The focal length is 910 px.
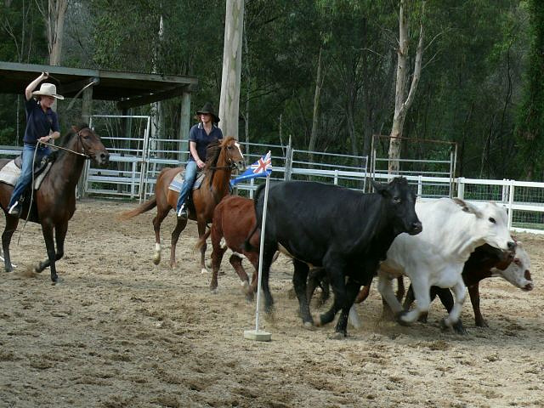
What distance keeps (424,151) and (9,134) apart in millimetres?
21568

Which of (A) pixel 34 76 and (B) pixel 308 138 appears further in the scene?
(B) pixel 308 138

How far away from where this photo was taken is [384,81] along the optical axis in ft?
156

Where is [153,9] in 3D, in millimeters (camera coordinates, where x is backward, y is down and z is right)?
(-39625, -8452, -5160)

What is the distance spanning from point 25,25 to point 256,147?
14.0m

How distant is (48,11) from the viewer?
45.2m

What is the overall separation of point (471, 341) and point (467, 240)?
95 cm

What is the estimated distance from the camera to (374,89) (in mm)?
47125

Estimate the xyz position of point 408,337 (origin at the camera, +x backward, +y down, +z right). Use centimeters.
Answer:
(-853, 125, 128)

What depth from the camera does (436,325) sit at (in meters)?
9.37

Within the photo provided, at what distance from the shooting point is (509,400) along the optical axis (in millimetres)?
6438

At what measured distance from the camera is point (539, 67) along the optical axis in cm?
3644

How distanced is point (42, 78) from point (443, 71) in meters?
39.2

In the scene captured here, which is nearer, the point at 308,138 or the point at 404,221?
the point at 404,221

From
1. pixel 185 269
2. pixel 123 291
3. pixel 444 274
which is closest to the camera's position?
pixel 444 274

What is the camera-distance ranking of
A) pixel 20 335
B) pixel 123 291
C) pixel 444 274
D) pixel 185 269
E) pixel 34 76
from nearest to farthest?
pixel 20 335
pixel 444 274
pixel 123 291
pixel 185 269
pixel 34 76

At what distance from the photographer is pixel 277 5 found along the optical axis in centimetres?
4231

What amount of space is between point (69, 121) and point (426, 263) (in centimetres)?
4155

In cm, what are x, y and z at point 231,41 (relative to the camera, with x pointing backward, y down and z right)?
(-2114, -378, -94)

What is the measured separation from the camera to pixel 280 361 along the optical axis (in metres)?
7.21

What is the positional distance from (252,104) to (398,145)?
49.0 feet

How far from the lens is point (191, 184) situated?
41.1ft
